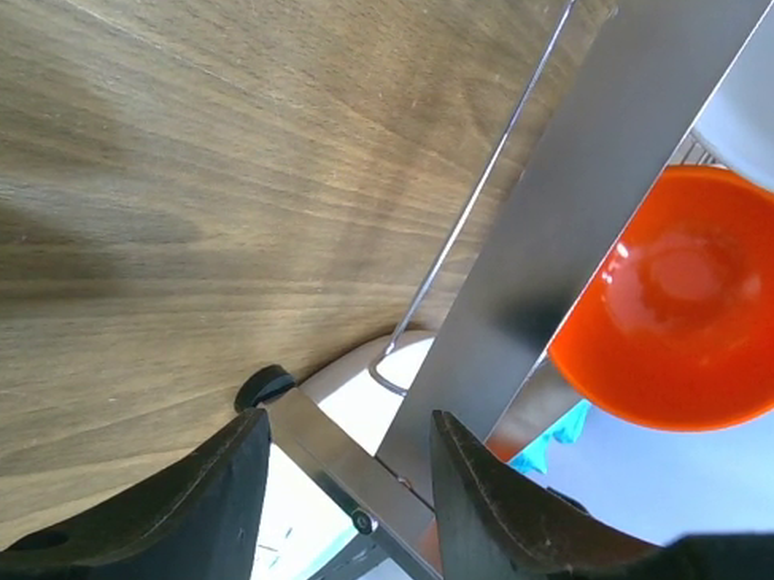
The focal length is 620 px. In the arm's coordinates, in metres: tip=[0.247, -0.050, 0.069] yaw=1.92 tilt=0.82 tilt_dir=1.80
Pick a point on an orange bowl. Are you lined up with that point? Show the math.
Orange bowl: at (700, 326)
Going straight down, the gripper lands at: (198, 292)
Offset right in the image ≈ 0.160 m
Offset up in the image ≈ -0.077 m
Image right, in the arm's axes = (cos(yaw), sin(yaw)) = (cos(1.92), sin(1.92)) = (-0.342, 0.940)
Image up, in the arm's axes = (-sin(yaw), cos(yaw)) = (-0.940, -0.342)
Move = offset right × image right + offset up × image up = 0.160 × (-0.342, 0.940) + (-0.077) × (-0.940, -0.342) = (0.018, 0.177) m
Goal = tip + move = (0.247, -0.050) + (0.018, 0.177) = (0.265, 0.127) m
Length of the move = √(0.018² + 0.177²) = 0.178 m
Lined up (within 0.02 m)? 0.178 ≥ 0.02, so no
